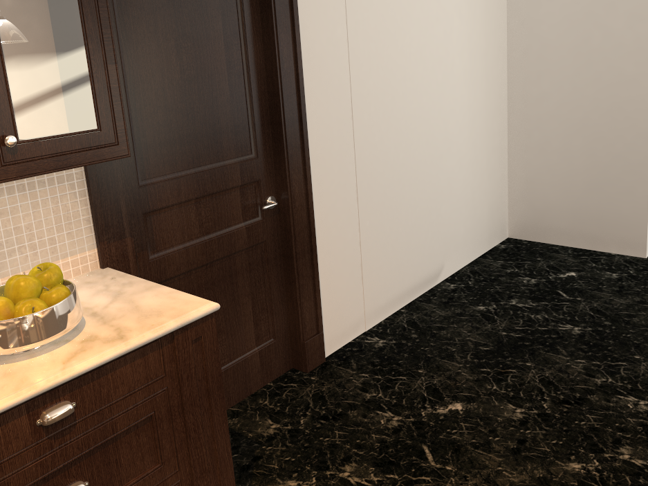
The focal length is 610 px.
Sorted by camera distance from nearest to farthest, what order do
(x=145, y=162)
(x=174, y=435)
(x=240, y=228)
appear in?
(x=174, y=435) → (x=145, y=162) → (x=240, y=228)

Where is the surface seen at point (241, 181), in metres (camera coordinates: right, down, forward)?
(-0.38, -0.28, 2.81)

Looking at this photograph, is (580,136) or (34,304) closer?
(34,304)

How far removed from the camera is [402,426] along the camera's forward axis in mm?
2750

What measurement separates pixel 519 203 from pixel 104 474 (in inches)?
156

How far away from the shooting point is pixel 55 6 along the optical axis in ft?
5.48

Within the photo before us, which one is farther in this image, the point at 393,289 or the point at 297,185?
the point at 393,289

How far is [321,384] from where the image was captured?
10.2 ft

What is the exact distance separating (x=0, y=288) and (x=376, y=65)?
2272 millimetres

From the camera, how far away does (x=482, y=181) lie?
4.54m

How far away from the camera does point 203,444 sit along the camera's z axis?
1.94m

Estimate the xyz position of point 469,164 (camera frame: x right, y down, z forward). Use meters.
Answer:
(1.05, -0.56, 4.35)

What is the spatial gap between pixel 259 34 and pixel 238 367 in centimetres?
157

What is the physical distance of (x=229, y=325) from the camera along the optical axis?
115 inches

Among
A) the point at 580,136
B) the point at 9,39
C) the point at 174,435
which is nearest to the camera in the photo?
the point at 9,39

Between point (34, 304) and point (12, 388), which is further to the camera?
point (34, 304)

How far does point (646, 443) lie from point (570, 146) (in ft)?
8.31

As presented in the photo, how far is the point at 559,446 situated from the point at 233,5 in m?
2.31

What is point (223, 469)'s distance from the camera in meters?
2.02

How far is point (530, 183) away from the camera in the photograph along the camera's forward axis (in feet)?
15.7

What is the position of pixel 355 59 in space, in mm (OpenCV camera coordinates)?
(170, -976, 3190)

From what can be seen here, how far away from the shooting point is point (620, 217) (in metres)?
4.41

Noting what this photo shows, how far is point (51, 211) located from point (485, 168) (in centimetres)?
330
